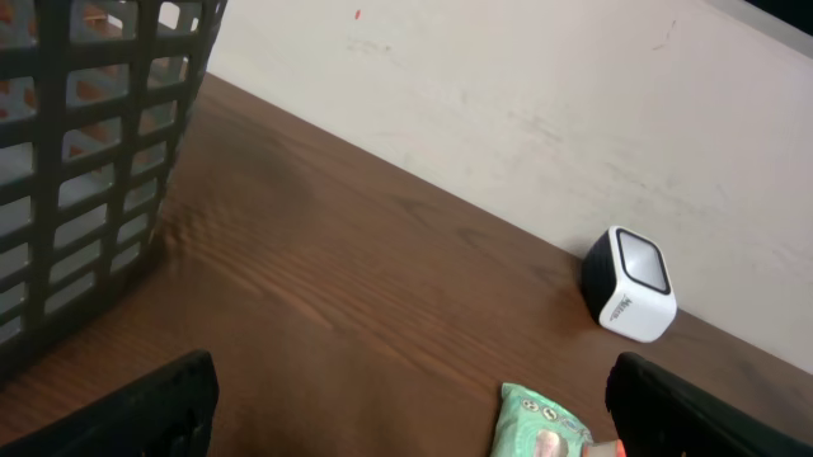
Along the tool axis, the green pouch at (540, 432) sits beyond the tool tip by 0.122 m.
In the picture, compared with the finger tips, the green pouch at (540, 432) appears lower.
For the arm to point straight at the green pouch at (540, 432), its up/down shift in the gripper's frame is 0.179 m down.
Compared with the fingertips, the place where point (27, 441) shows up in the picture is lower.
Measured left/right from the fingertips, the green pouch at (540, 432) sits 0.091 m to the right.
